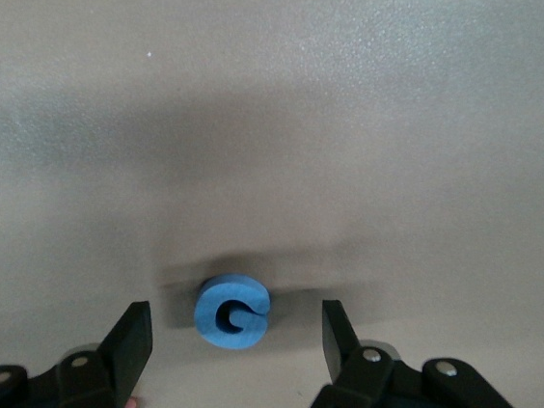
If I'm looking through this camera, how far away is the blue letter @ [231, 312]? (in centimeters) around 15.3 centimeters
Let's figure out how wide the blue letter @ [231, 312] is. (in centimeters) around 3.0 centimeters
